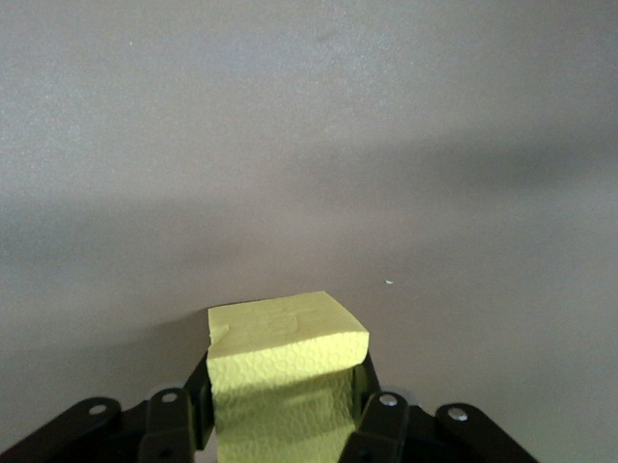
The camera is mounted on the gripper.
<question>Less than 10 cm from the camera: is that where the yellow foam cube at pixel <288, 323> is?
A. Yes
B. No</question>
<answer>B</answer>
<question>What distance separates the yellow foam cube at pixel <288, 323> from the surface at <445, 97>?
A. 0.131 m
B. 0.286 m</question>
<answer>A</answer>
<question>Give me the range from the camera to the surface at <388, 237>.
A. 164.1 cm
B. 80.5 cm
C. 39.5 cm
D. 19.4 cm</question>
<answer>D</answer>
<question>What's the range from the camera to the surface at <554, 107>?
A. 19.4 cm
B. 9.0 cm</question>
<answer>A</answer>
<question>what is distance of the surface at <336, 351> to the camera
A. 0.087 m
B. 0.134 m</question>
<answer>B</answer>
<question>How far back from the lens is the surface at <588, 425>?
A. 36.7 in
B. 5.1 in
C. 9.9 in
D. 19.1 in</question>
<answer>C</answer>
